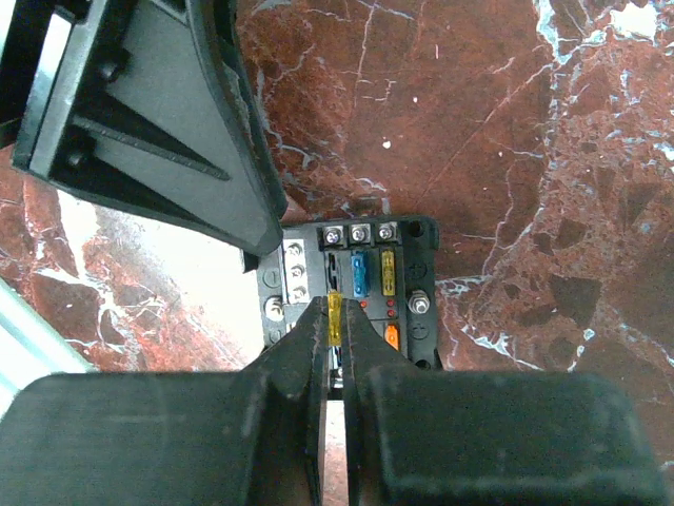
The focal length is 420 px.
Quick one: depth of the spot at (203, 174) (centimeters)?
That's 13.9 centimeters.
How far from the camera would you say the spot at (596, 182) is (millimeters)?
It's roughly 196 millimeters from the lens.
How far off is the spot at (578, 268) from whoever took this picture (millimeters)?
It's roughly 203 millimeters from the lens.
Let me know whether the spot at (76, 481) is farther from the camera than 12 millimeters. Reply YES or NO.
YES
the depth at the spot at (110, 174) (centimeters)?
Looks like 13.4 centimeters.
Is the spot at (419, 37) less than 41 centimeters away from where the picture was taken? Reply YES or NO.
YES
